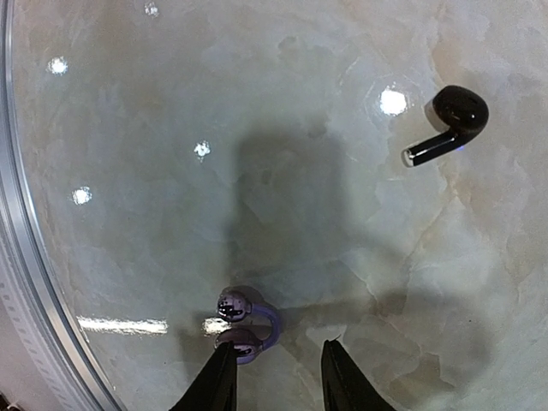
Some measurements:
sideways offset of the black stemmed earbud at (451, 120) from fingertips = Right: 0.05 m.
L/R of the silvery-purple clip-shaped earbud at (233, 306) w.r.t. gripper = Left.
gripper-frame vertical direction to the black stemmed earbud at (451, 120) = Up.
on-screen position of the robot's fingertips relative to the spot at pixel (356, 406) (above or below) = Above.
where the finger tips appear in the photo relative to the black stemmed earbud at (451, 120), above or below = Below.
